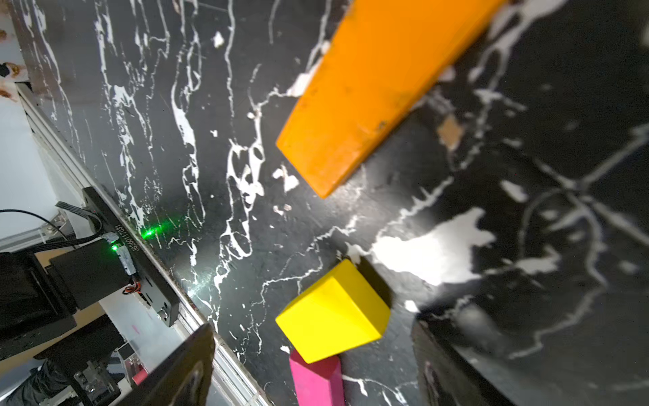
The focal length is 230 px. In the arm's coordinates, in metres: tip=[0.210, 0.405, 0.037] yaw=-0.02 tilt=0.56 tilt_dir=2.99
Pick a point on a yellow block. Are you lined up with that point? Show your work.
Yellow block: at (334, 313)
Where the gripper would land: (330, 315)
Offset right in the picture ≈ 0.002 m
Offset up in the picture ≈ 0.003 m
Picture right, in the arm's axes = (cos(yaw), sin(yaw)) = (cos(-0.02), sin(-0.02)) = (1.000, -0.020)
Picture up, in the arm's axes = (-sin(yaw), cos(yaw)) = (0.020, 1.000)
Move = offset right × picture right + offset up × picture up = 0.002 × (1.000, -0.020) + 0.003 × (0.020, 1.000) = (0.002, 0.003) m
Target = tip + move = (0.210, 0.405) + (0.002, 0.003) = (0.212, 0.408) m
Distance to move = √(0.002² + 0.003²) = 0.004 m
Lined up (within 0.02 m)? 0.004 < 0.02, so yes
